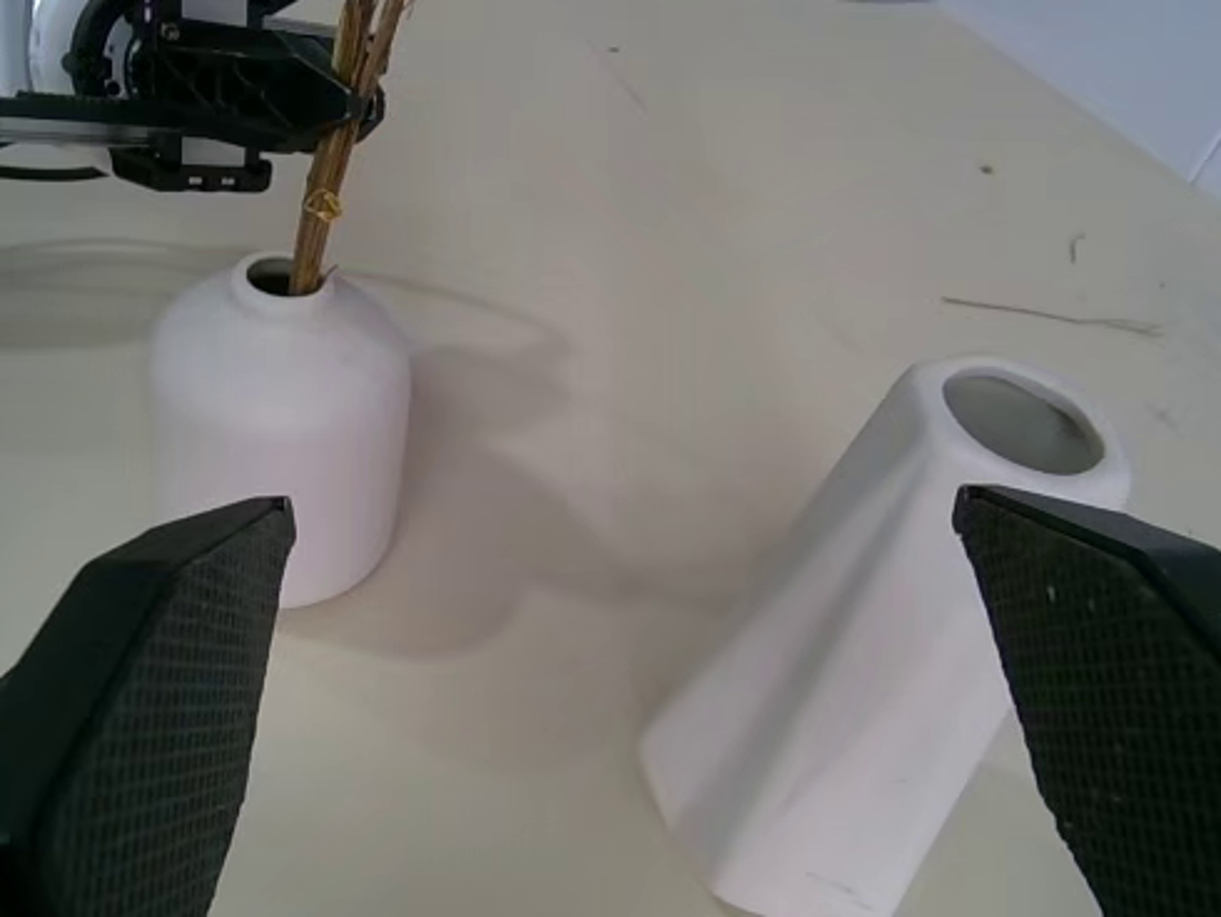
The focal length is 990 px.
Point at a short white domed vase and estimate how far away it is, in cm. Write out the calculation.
Pixel: (282, 394)
Endpoints: (158, 431), (404, 431)
Span in pixels = 404 − 158 = 246 px
Real span ≈ 6.7 cm
Distance from the camera = focal length × real span ÷ span in pixels = 990 × 6.7 ÷ 246 = 27.0 cm
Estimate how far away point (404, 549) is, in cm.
33.7
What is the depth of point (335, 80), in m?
0.23
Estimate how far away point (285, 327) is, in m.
0.26
